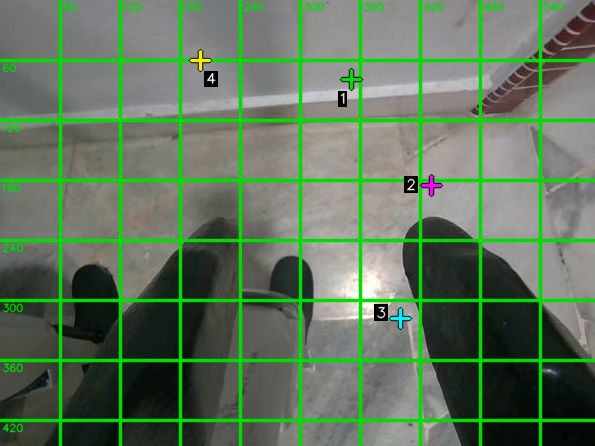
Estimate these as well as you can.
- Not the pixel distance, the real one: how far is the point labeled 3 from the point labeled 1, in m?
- 0.363 m.
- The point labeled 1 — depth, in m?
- 0.531 m.
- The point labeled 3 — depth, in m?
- 0.617 m.
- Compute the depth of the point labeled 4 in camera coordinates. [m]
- 0.442 m.
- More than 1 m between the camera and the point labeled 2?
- No.
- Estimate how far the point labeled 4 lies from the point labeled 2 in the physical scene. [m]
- 0.407 m.
